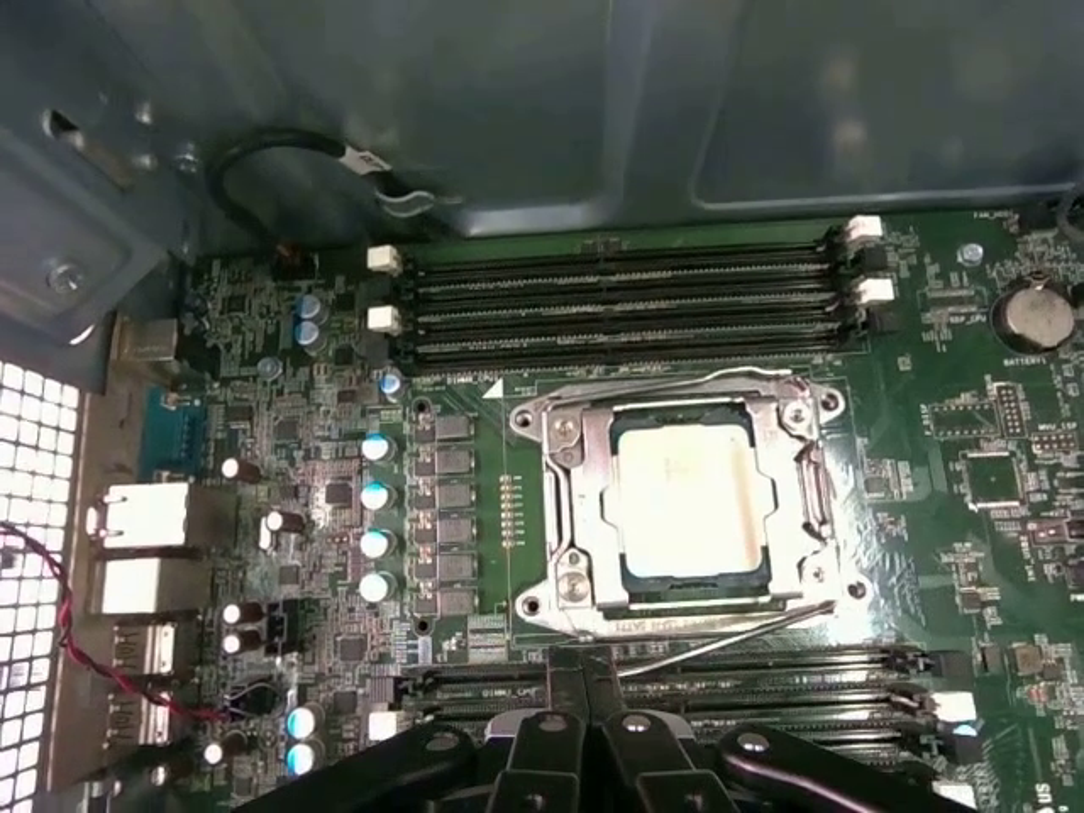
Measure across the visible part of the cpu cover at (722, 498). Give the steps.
Physical size ~ 8.5 cm
Edges: (545, 516), (833, 487)
Size in pixels = sqrt((833 - 545)**2 + (516 - 487)**2) = 289 px
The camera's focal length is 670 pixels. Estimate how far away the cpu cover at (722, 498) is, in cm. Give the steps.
Depth = focal length * physical size / size in pixels = 670 * 8.5 / 289 = 19.7 cm
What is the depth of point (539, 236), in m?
0.224
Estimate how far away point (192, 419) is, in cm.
20.9
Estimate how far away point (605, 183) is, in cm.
20.2
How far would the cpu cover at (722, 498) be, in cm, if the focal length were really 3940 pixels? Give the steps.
Depth = focal length * physical size / size in pixels = 3940 * 8.5 / 289 = 115.9 cm
